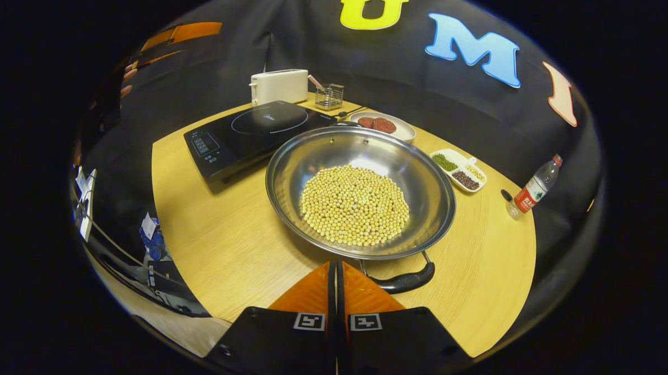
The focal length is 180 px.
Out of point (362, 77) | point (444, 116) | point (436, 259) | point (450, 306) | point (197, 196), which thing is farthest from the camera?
point (362, 77)

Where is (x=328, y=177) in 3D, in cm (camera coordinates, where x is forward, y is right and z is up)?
(31.0, -1.0, 1.9)

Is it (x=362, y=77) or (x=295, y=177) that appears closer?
(x=295, y=177)

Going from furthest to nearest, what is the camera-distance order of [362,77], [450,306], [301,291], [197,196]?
[362,77]
[197,196]
[450,306]
[301,291]

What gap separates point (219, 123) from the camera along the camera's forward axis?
1.250ft

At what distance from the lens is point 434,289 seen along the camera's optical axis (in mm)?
176

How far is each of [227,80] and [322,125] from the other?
1.08 meters

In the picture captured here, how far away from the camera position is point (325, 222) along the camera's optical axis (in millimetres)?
246

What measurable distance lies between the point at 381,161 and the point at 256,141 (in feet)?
0.82

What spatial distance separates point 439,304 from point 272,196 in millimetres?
269

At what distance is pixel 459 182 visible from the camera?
0.35 m

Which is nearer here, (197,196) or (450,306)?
(450,306)

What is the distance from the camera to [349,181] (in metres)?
0.31

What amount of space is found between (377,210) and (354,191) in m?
0.05

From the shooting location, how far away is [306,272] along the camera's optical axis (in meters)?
0.20

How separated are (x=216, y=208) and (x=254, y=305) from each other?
18.6 centimetres

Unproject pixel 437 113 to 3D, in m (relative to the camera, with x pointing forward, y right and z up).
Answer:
(0.528, 0.379, 0.311)

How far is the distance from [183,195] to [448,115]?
814 mm

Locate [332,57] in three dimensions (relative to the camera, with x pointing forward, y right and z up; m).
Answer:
(0.626, -0.011, 0.692)

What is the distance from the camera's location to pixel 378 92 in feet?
2.07

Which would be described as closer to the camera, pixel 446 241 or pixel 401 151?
pixel 446 241

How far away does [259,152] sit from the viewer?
0.978 ft

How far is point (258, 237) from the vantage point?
0.741ft
